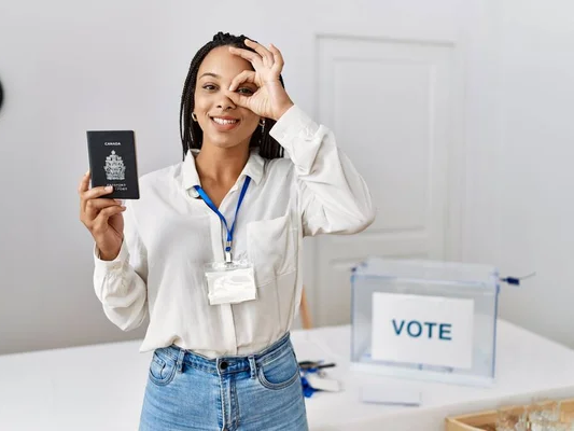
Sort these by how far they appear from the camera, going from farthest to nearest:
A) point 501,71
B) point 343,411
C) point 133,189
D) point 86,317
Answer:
point 501,71
point 86,317
point 343,411
point 133,189

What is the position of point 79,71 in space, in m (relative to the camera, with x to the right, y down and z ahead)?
(-0.82, -0.57, 2.28)

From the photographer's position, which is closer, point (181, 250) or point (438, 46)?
point (181, 250)

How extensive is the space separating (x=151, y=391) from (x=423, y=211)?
214cm

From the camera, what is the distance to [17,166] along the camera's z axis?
7.32 ft

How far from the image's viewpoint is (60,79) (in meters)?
2.26

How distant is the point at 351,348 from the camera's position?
193cm

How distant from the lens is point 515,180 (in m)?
2.83

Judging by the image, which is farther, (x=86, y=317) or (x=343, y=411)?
(x=86, y=317)

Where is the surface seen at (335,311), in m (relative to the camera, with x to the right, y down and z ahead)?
(0.24, 0.47, 2.87)

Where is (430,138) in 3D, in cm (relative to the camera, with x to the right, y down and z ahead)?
(73, -39, 299)

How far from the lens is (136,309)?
115 cm

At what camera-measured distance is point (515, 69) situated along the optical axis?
2822 mm

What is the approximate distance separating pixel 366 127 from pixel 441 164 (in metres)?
0.48

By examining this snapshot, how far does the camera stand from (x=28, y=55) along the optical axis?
221cm

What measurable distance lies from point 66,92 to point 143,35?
1.28ft

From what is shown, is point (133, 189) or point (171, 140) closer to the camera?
point (133, 189)

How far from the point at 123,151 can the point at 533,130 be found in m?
2.20

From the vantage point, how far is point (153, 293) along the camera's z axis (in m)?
1.15

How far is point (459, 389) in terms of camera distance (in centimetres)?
176

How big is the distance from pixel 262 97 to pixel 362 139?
69.7 inches

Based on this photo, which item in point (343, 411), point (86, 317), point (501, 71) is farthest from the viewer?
point (501, 71)

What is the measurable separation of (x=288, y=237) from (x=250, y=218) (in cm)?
9
